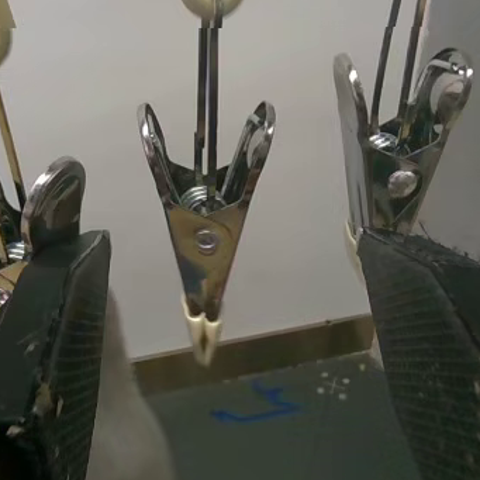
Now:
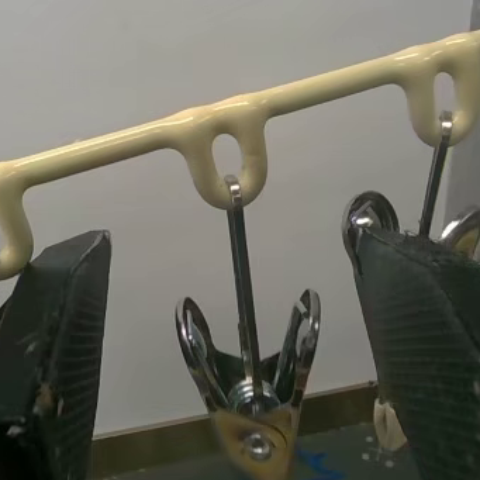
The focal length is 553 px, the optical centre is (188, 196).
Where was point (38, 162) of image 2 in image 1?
moved
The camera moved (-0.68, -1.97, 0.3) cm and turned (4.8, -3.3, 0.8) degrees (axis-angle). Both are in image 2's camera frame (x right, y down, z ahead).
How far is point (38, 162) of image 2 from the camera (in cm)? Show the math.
In image 1: it moved, so can't triangulate
Depth ≈ 10.6 cm
